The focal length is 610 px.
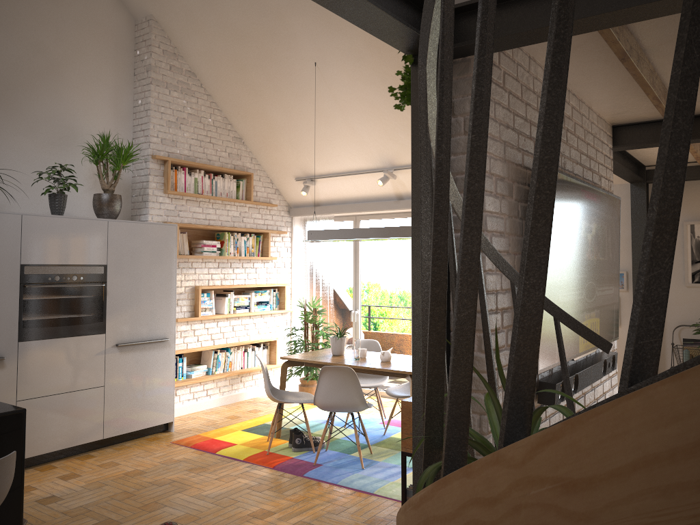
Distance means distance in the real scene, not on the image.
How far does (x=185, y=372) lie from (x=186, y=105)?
2945 mm

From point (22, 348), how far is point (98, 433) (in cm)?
102

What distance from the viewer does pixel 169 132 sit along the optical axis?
6491 mm

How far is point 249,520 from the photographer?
3778 mm

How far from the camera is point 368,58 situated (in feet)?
18.8

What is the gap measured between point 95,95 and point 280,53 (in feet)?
6.28

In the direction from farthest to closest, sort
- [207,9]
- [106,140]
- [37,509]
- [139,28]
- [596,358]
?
[139,28]
[207,9]
[106,140]
[37,509]
[596,358]

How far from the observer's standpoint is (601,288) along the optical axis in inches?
126

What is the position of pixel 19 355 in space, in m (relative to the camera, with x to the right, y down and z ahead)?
(-2.54, 0.92, 4.66)

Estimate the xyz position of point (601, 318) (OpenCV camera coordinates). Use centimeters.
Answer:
(134, 44, 323)

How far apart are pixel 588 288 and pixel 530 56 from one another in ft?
3.85

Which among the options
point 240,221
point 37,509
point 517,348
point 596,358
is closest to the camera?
point 517,348

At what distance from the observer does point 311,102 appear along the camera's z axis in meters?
6.46

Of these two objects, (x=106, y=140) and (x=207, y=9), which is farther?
(x=207, y=9)

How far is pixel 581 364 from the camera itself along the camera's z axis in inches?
118

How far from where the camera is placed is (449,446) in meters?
1.11

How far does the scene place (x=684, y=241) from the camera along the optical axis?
5375 mm

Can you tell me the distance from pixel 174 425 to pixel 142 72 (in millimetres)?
3663

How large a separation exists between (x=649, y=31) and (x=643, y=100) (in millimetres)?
1074

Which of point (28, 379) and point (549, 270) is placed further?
point (28, 379)

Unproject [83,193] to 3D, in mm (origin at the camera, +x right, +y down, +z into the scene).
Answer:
(-2630, -430, 5967)

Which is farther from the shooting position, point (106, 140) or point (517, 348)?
point (106, 140)

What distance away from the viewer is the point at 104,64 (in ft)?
20.3
